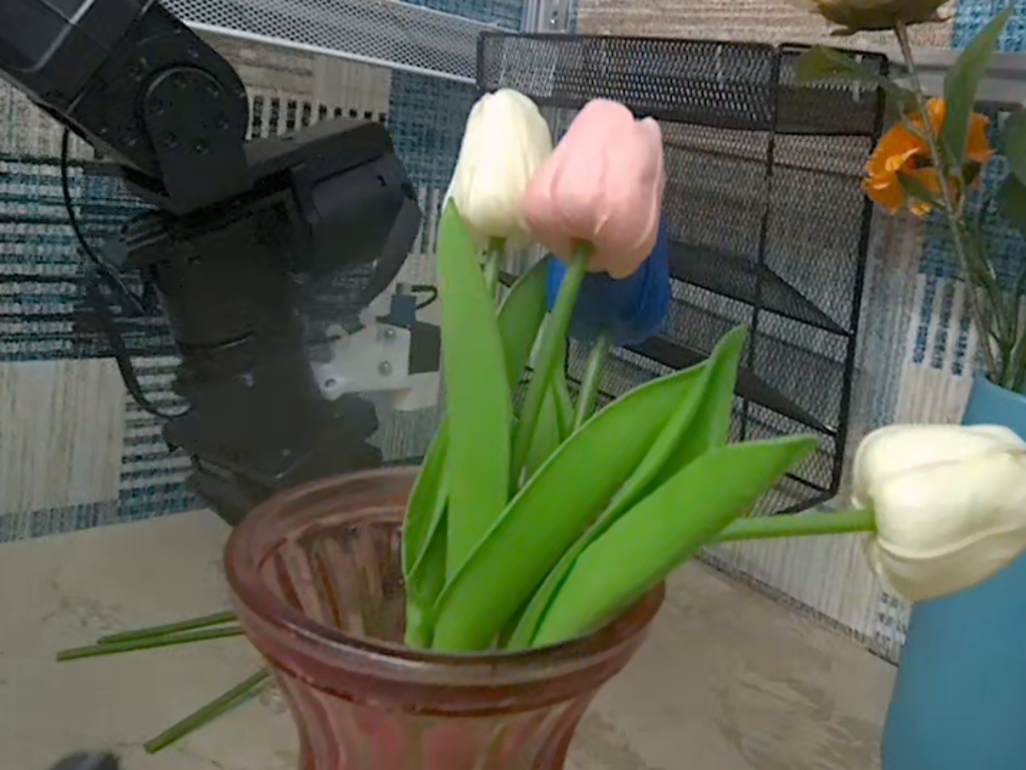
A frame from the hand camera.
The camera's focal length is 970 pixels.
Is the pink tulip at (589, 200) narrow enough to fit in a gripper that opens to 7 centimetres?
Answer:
yes
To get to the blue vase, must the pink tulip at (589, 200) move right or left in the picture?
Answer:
right
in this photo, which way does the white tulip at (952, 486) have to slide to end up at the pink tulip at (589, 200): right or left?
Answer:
left
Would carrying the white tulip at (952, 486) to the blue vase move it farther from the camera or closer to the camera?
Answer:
farther
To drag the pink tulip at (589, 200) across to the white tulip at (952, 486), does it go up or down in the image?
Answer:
down
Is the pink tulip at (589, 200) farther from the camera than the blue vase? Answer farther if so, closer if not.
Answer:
closer
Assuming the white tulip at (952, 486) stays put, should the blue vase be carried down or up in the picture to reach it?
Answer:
up
